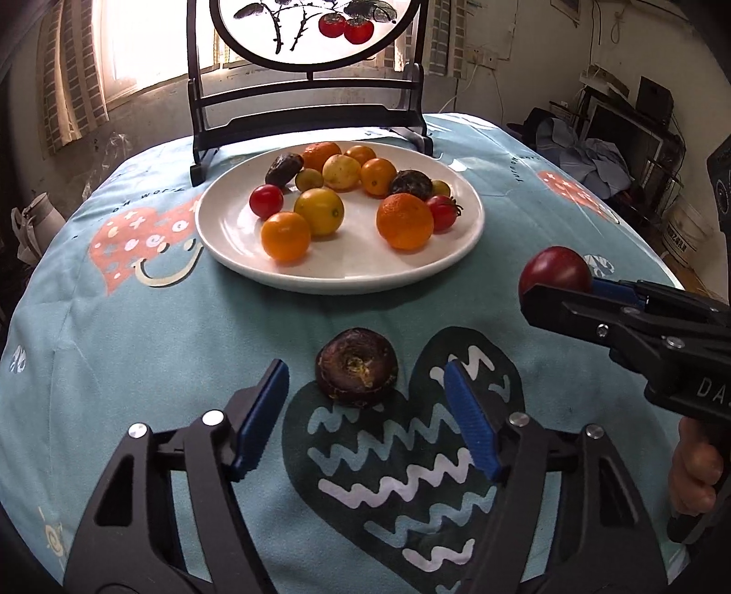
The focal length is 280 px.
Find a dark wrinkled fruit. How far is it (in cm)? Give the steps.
Pixel: (356, 368)
Opposite edges: (315, 367), (397, 367)
Size in the image = 397 - 315 = 82 px
Real size ≈ 4.1 cm
Depth = focal length · real size / size in the image = 280 · 4.1 / 82 = 14.0 cm
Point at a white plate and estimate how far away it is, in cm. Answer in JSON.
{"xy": [348, 262], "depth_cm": 20.4}
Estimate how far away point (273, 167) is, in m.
0.251
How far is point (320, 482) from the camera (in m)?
0.111
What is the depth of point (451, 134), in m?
0.471
